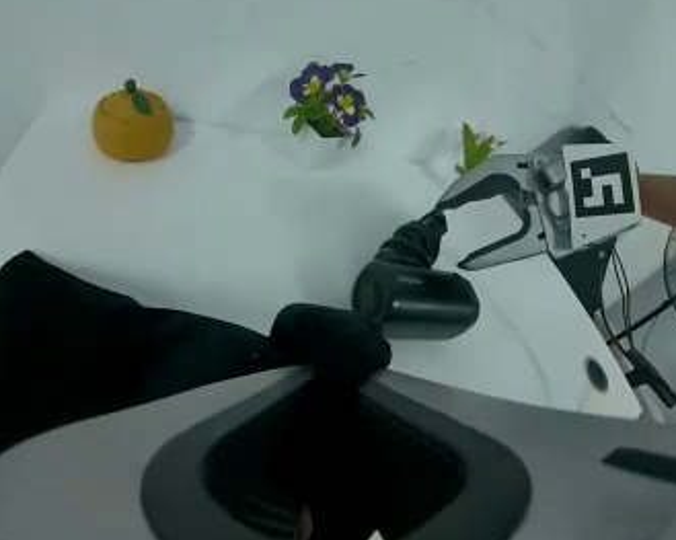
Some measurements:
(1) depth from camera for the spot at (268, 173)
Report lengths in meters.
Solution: The camera is 0.402 meters from the spot at (268, 173).
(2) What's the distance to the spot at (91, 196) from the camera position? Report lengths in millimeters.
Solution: Around 271 millimeters.
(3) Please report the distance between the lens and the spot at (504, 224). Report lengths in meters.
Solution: Somewhere near 0.597 meters.
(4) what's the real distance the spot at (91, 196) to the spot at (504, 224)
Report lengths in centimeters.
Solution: 69.3 centimeters or so.
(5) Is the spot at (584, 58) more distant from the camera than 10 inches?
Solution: yes
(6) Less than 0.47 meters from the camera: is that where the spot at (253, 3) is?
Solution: yes
